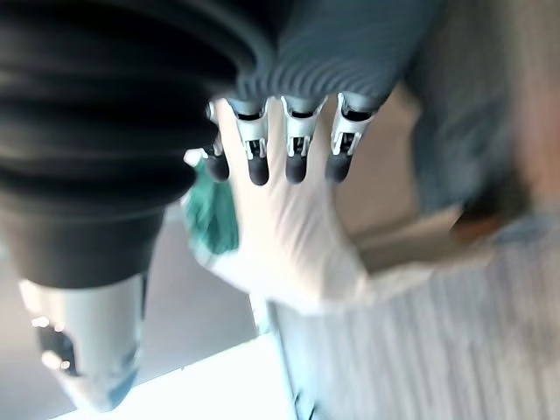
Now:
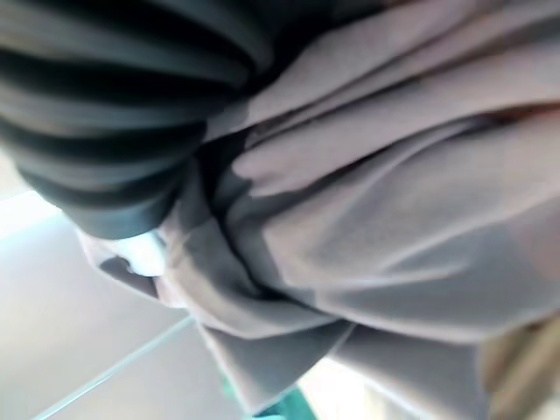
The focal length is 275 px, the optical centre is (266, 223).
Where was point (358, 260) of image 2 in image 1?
out of view
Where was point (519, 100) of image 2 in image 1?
out of view
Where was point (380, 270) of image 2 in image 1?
out of view
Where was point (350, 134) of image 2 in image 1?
out of view
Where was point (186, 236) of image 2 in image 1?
out of view
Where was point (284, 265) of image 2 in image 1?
out of view
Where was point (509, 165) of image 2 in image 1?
out of view
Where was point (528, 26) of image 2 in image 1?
out of view
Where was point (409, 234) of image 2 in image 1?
out of view
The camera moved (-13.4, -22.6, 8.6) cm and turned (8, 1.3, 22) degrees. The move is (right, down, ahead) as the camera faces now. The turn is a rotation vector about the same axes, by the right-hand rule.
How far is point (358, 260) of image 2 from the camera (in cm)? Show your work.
Match in image 1: out of view, so can't triangulate
Depth: about 9.2 cm
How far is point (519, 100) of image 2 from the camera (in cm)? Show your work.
Match in image 1: out of view, so can't triangulate
Depth: about 6.9 cm
